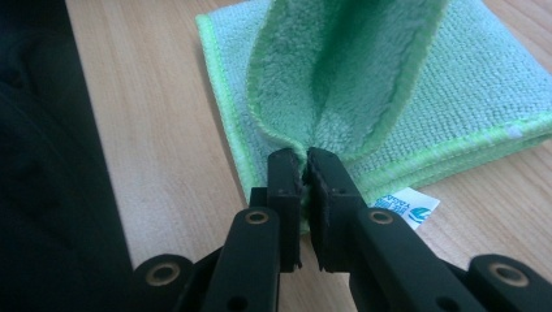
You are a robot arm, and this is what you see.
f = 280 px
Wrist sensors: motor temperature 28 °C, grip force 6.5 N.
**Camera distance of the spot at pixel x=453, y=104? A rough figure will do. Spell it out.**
twelve centimetres

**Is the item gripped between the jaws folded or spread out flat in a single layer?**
It is folded, with part of it lifted up by the jaws.

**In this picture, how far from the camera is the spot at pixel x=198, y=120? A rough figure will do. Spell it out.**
fourteen centimetres

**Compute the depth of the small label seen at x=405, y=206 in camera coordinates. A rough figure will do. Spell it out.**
nine centimetres

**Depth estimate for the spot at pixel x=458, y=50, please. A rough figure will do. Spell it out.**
thirteen centimetres

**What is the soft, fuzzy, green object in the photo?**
It is a cloth, like a cleaning towel.

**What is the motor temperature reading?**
The motor temperature is 28 °C.

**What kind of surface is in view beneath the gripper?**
It is a light brown surface with a wood grain look.

